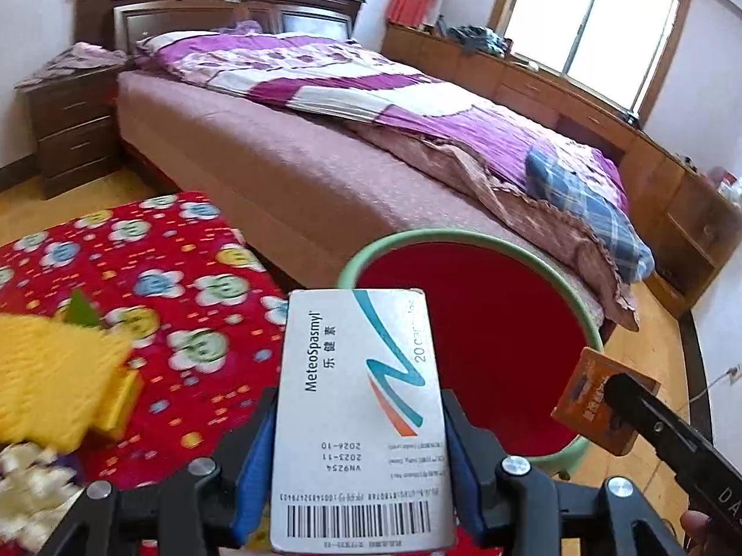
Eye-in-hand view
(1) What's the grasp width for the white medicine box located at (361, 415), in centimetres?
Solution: approximately 4.9 centimetres
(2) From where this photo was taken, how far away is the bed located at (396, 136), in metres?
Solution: approximately 0.809 metres
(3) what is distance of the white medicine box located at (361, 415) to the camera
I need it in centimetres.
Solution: approximately 10.1 centimetres
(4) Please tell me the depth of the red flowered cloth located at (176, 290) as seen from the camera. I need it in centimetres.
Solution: approximately 24.9 centimetres
